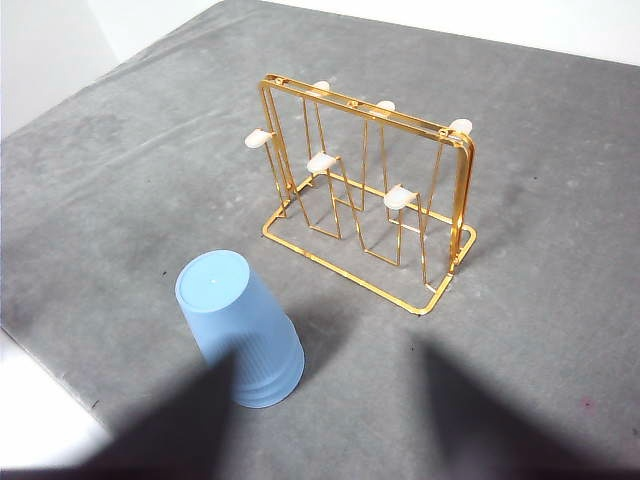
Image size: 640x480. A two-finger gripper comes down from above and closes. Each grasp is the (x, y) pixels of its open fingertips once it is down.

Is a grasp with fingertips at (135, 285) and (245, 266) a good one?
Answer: No

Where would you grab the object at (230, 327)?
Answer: [[169, 304], [289, 289]]

